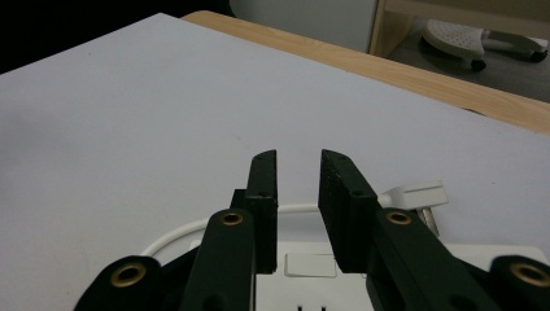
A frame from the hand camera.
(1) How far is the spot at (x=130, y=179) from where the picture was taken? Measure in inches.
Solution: Around 10.0in
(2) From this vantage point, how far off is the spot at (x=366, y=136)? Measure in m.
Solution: Around 0.275m
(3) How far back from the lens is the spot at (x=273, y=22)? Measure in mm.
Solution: Around 1558mm
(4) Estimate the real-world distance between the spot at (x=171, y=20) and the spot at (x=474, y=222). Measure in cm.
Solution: Around 54.9cm
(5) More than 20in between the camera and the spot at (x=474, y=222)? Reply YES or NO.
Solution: NO
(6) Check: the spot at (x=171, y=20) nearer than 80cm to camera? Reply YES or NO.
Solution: YES
